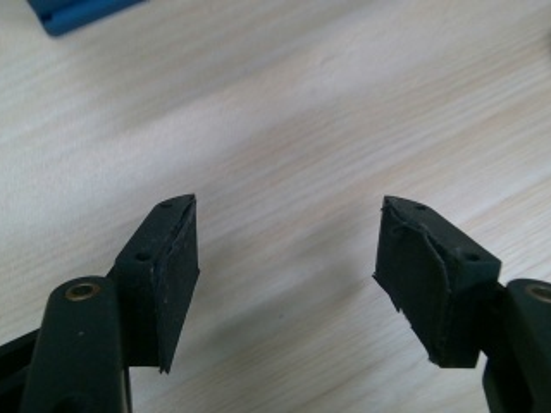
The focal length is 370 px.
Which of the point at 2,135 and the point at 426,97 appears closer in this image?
the point at 2,135

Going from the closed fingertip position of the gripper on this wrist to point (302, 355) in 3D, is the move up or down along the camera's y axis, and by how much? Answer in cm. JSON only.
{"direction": "down", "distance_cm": 3.7}

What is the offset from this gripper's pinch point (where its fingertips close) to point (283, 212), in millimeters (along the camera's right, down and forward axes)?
(-2, -5, 6)

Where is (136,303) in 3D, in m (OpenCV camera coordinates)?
(-0.025, 0.018, 0.067)

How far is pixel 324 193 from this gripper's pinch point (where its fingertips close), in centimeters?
1.8

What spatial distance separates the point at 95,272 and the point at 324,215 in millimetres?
72

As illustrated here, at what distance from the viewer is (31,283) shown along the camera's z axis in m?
0.10

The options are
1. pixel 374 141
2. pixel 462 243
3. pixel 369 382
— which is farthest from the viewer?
pixel 374 141

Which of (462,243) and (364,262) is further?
(364,262)

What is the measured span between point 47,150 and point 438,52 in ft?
0.46

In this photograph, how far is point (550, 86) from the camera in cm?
14.1

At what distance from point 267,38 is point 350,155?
52 millimetres

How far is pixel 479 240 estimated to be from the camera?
12.3cm

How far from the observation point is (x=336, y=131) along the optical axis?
0.13 meters

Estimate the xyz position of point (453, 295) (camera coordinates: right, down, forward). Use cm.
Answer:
(3.3, 1.6, 7.0)

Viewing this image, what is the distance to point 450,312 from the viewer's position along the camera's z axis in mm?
71

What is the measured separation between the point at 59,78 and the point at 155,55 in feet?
0.11

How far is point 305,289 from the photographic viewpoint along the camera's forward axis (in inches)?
4.46

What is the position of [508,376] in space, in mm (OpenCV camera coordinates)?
(40, 29, 65)

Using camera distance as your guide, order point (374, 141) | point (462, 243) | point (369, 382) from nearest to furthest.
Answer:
1. point (462, 243)
2. point (369, 382)
3. point (374, 141)

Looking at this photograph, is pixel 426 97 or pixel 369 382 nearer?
pixel 369 382

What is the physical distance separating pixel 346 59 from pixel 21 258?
125mm

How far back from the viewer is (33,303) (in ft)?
0.34

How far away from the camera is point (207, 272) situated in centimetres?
11.1

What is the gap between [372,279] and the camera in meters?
0.12

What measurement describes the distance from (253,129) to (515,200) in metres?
0.09

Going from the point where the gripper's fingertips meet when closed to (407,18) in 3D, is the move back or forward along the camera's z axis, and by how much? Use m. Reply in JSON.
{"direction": "forward", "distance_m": 0.030}
